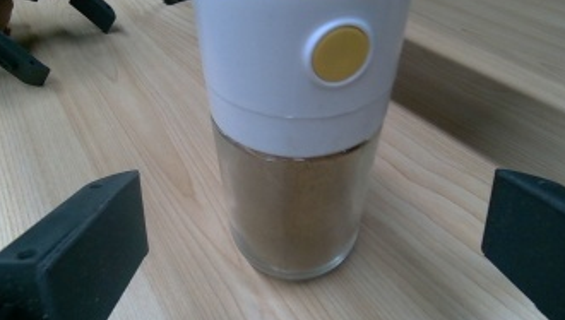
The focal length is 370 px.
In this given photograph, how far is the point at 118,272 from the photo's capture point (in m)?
0.08

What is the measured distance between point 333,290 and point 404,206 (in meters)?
0.07

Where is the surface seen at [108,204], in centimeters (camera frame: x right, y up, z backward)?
(-3.5, -0.9, -7.4)

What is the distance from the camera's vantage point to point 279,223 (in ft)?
0.48

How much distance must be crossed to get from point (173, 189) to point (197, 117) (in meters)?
0.07

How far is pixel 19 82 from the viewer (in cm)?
28.8

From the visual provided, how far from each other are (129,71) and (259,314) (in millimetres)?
230

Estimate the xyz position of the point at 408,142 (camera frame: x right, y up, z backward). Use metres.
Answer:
(0.082, 0.011, -0.244)

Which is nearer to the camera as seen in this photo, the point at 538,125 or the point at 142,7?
the point at 538,125

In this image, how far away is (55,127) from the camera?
0.829 feet

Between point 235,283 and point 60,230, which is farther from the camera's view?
point 235,283

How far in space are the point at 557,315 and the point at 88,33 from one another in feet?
1.30

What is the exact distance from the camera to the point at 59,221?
0.219 feet

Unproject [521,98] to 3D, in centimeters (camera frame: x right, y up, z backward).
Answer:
(17.0, 4.4, -26.5)

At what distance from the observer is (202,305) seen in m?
0.17

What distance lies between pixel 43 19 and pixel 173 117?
224 mm

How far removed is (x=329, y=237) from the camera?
0.16 m

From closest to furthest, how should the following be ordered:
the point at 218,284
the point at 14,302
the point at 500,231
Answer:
the point at 14,302 < the point at 500,231 < the point at 218,284

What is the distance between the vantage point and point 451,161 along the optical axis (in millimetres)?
231

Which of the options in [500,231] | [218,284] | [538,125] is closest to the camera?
[500,231]

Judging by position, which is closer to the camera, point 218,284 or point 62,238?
point 62,238

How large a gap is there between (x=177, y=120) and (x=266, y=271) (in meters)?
0.14

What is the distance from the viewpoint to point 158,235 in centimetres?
19.5
